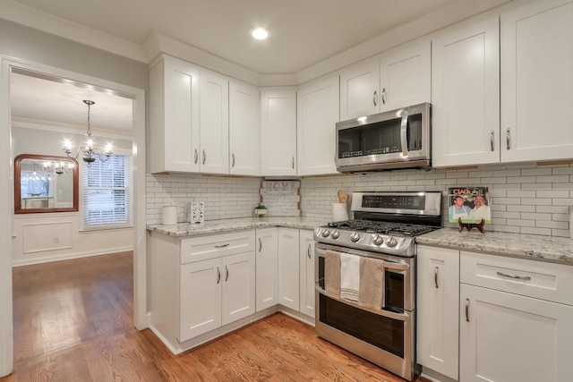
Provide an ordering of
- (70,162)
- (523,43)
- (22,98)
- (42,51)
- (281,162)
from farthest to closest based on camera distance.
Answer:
(70,162), (22,98), (281,162), (42,51), (523,43)

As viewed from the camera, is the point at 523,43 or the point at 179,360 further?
the point at 179,360

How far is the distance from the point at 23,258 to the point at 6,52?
4512 mm

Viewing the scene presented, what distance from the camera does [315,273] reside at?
7.68ft

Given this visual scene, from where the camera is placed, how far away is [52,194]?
522cm

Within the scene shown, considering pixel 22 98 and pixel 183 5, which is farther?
pixel 22 98

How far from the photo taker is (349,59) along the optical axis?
99.9 inches

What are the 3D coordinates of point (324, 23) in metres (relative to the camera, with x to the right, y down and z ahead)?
(0.29, -1.29, 2.15)

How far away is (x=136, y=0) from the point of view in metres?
1.87

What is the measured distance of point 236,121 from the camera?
9.45 ft

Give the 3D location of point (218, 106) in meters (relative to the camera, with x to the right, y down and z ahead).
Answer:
(-0.66, -0.82, 2.73)

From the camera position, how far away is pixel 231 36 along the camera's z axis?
2.31 meters

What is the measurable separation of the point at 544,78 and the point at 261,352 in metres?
2.62

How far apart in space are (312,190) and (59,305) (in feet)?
10.1

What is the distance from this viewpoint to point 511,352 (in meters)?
1.50

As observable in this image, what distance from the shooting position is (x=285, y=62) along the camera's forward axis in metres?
2.77

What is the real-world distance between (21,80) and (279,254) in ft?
11.9

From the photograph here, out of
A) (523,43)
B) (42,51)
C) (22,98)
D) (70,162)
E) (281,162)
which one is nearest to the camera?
(523,43)

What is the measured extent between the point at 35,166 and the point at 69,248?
160 centimetres

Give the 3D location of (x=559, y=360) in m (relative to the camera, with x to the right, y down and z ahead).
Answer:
(1.34, 0.83, 1.37)

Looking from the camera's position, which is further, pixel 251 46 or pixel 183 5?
pixel 251 46

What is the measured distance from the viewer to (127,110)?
175 inches

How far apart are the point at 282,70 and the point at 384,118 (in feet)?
4.22
